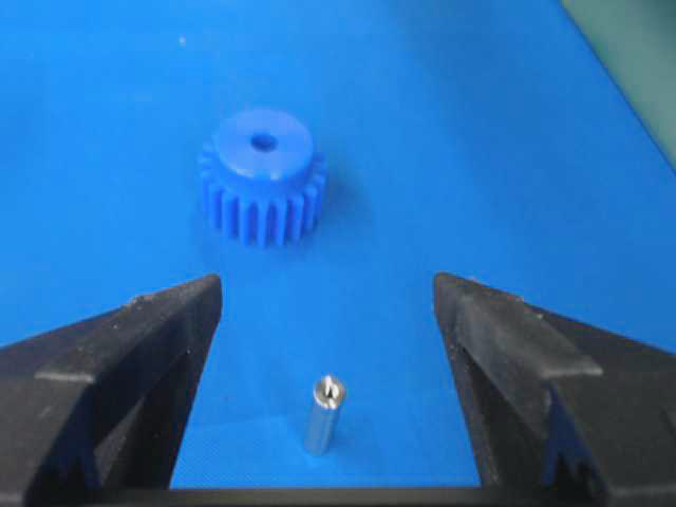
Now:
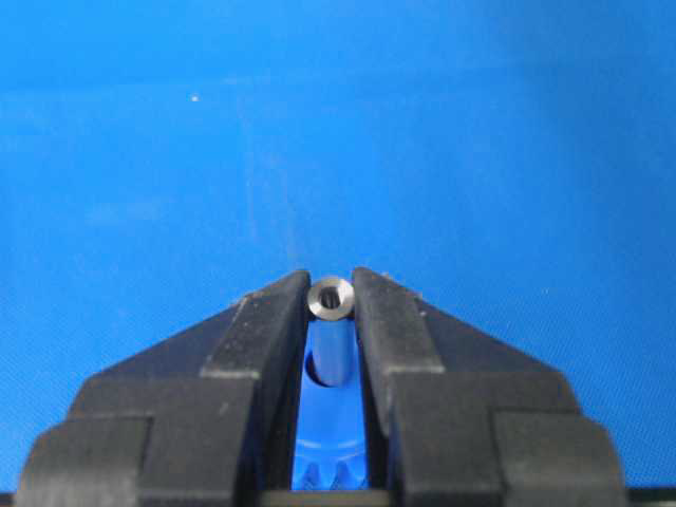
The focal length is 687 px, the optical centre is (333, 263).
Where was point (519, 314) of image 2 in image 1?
[396, 160]
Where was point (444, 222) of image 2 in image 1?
[348, 110]
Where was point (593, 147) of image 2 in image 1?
[451, 77]
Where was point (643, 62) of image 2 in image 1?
[489, 34]
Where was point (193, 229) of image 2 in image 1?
[180, 106]
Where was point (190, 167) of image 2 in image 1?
[178, 73]
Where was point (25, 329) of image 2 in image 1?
[66, 151]
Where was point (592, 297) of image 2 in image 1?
[445, 153]
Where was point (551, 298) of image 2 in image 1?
[418, 153]
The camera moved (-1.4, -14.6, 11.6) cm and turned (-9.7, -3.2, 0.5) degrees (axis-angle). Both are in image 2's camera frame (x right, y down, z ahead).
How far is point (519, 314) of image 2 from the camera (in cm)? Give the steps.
In image 1: (396, 160)
Lens distortion: small
Corrected for the turn = (396, 160) rotated by (9.7, 3.2, -0.5) degrees = (437, 35)
Disparity in y = 35 - 314 = -279 px
Pixels from centre = 35 - 263 = -228 px
Depth = (focal length * move down - pixels from centre * move ahead) / disparity = (687 * (-14.6) - (-228) * 11.6) / (-279) = (-10030.2 - (-2644.8)) / (-279) = -7385.4 / (-279) = 26.5 cm
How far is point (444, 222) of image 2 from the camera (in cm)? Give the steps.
In image 1: (348, 110)
Lens distortion: small
Corrected for the turn = (348, 110) rotated by (9.7, 3.2, -0.5) degrees = (387, -19)
Disparity in y = -19 - 222 = -241 px
Pixels from centre = -19 - 263 = -282 px
Depth = (focal length * move down - pixels from centre * move ahead) / disparity = (687 * (-14.6) - (-282) * 11.6) / (-241) = (-10030.2 - (-3271.2)) / (-241) = -6759 / (-241) = 28.0 cm
